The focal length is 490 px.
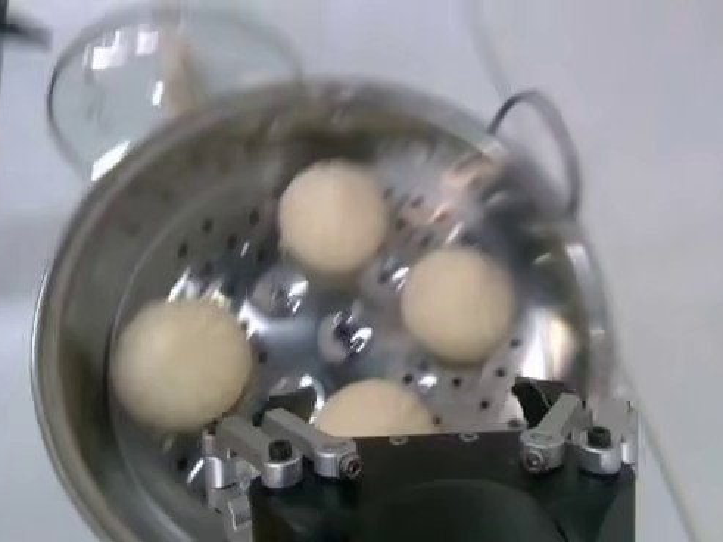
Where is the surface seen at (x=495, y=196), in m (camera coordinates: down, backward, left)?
(-0.051, -0.327, -0.092)

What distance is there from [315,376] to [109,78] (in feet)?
1.55

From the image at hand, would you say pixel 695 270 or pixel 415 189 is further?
pixel 695 270

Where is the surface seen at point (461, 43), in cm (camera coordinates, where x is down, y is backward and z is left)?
(-31.7, -67.3, -14.0)

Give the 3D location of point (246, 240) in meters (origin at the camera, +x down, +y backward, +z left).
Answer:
(-0.021, -0.343, 0.079)

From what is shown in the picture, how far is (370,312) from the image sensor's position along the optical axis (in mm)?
328

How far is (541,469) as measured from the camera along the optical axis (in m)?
0.14

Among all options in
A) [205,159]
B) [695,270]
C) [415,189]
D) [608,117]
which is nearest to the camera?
[205,159]

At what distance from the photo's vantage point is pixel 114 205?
27.4 centimetres

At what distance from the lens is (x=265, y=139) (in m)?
0.33

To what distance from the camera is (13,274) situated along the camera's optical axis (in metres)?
0.48

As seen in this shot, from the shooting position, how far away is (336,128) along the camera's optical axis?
1.115 ft

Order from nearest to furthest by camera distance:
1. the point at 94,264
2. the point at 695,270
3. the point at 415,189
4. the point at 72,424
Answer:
the point at 72,424 → the point at 94,264 → the point at 415,189 → the point at 695,270

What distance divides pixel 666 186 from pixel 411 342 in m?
0.48

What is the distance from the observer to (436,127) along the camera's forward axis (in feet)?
1.06

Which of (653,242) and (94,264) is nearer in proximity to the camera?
(94,264)

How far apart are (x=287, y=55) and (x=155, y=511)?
535mm

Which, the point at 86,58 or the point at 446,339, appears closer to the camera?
the point at 446,339

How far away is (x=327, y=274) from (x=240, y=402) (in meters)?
0.10

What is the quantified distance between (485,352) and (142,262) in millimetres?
224

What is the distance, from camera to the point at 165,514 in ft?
0.84

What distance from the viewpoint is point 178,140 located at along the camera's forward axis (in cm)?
29.6

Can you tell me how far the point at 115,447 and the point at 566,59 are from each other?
70.3 centimetres
